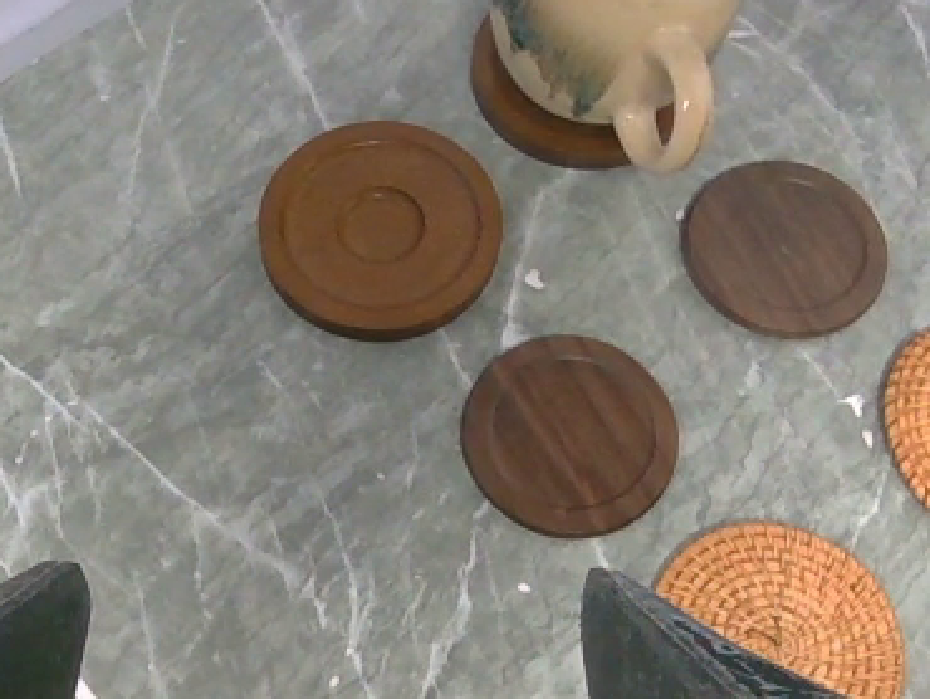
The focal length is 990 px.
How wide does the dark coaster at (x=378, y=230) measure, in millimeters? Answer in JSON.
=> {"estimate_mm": 109}
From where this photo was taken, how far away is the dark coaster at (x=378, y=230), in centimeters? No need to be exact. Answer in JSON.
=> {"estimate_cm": 45}
